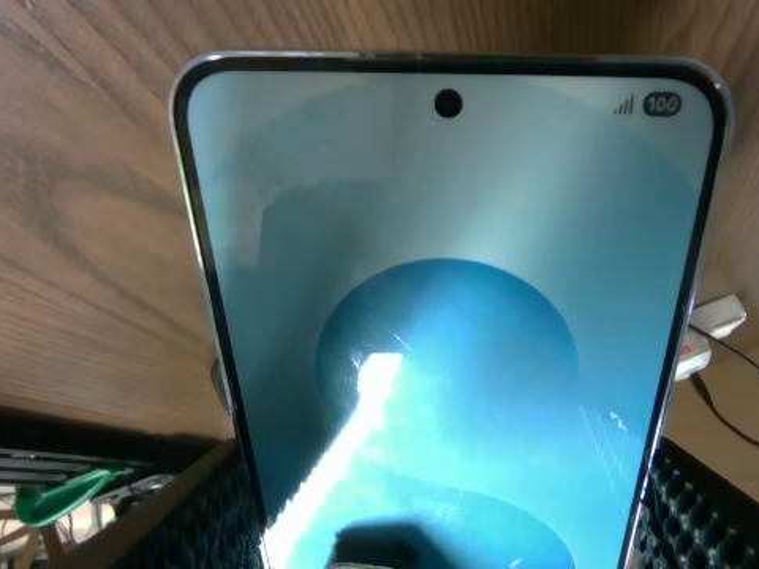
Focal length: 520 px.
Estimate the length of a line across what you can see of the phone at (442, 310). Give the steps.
True size ≈ 7.1 cm
Endpoints: (211, 309), (688, 312)
Size in pixels = √((688 − 211)² + (312 − 309)²) = 477 px
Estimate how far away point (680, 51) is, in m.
0.208
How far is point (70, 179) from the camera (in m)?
0.170
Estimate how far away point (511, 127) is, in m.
0.066
